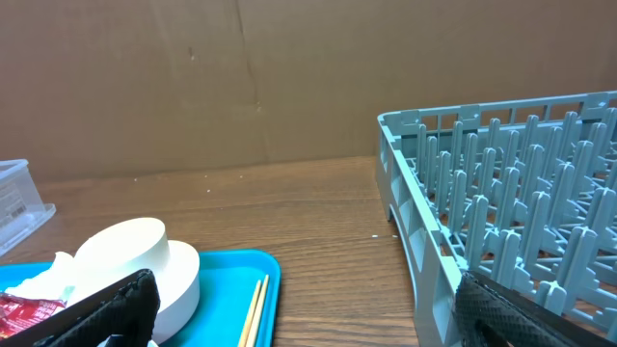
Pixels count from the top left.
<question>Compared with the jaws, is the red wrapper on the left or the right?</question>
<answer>left</answer>
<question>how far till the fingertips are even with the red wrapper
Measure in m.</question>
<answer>0.154 meters</answer>
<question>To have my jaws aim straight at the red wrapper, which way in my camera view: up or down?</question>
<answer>down</answer>
